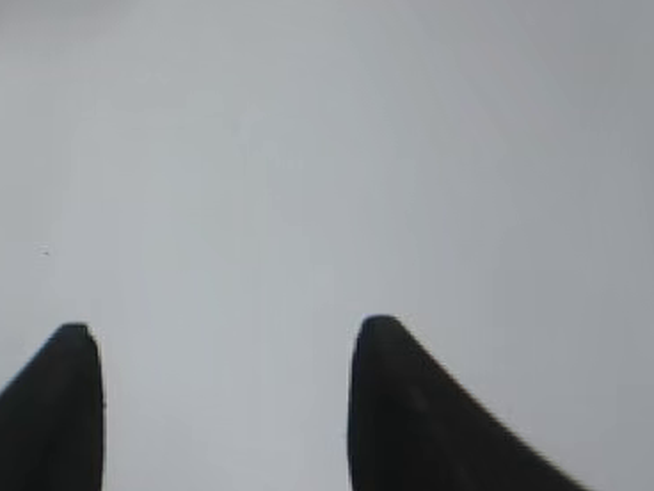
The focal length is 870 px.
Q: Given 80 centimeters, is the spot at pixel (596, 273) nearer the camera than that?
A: Yep
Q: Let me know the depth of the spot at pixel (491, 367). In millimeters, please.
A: 342 millimeters
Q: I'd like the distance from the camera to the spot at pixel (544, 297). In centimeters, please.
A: 35.8 centimeters
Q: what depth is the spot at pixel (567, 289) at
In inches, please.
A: 14.2 inches
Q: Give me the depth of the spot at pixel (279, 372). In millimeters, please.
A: 339 millimeters
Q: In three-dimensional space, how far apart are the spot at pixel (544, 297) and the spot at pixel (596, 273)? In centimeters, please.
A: 2.4 centimeters
